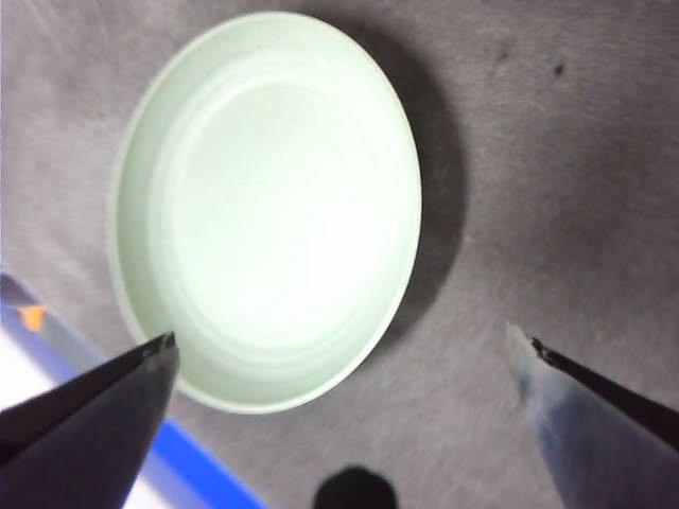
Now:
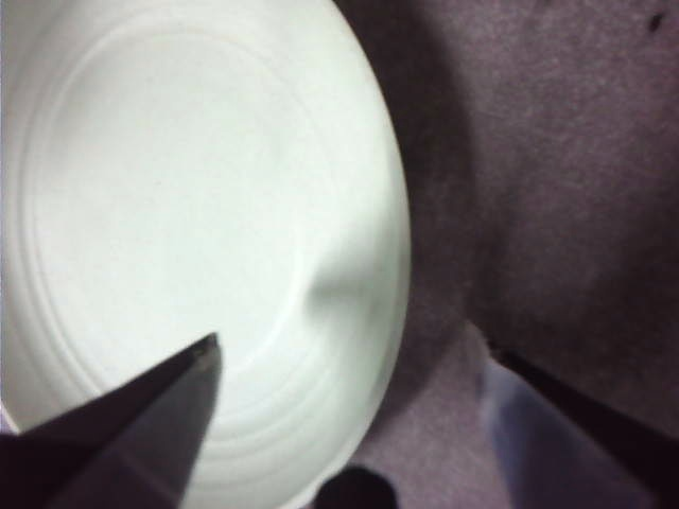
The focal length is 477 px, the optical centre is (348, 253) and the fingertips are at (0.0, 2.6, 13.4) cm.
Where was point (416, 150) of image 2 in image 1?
[427, 150]
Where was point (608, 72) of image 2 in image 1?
[535, 98]
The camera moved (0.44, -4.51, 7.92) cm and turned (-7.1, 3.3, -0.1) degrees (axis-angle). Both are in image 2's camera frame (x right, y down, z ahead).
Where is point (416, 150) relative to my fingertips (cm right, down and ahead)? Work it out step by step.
Match in image 1: (427, 150)
Lens distortion: small
Corrected for the turn = (427, 150) rotated by (7.1, -3.3, 0.1) degrees = (401, 87)
Shift in y = 87 - 150 = -63 px
Pixels from centre = 87 - 253 = -166 px
Depth = (focal length * move down - pixels from centre * move ahead) / shift = (477 * (-4.51) - (-166) * 7.92) / (-63) = (-2151.27 - (-1314.72)) / (-63) = -836.55 / (-63) = 13.3 cm
Right of the camera = (x - centre x) * depth / focal length = (416 - 348) * 13.3 / 477 = 1.9 cm
Down from the camera = (y - centre y) * depth / focal length = (150 - 253) * 13.3 / 477 = -2.9 cm
From the fingertips = (right, down, depth) - fingertips = (1.9, -2.9, 13.3) - (0.0, 2.6, 13.4) = (1.9, -5.5, -0.1) cm
Is that point where the fingertips would close? no
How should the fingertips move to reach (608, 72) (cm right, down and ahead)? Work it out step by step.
Match in image 1: (535, 98)
Lens distortion: small
Corrected for the turn = (535, 98) rotated by (7.1, -3.3, 0.1) degrees = (513, 34)
Shift in x = 513 - 608 = -95 px
Pixels from centre = 513 - 348 = 165 px
Depth = (focal length * move right - pixels from centre * move ahead) / shift = (477 * 0.44 - 165 * 7.92) / (-95) = (209.88 - 1306.8) / (-95) = -1096.92 / (-95) = 11.5 cm
Right of the camera = (x - centre x) * depth / focal length = (608 - 348) * 11.5 / 477 = 6.3 cm
Down from the camera = (y - centre y) * depth / focal length = (72 - 253) * 11.5 / 477 = -4.4 cm
From the fingertips = (right, down, depth) - fingertips = (6.3, -4.4, 11.5) - (0.0, 2.6, 13.4) = (6.3, -7.0, -1.9) cm
Is that point where the fingertips would close? no
